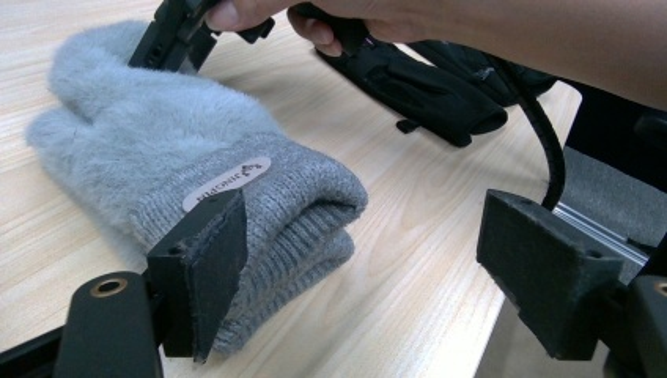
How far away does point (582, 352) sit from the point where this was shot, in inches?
2.7 in.
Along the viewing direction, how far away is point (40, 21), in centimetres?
31.1 cm.
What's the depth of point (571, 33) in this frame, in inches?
7.5 in.
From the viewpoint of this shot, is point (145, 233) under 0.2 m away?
Yes.
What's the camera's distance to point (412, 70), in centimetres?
34.3 cm.
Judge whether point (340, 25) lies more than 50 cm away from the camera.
No.
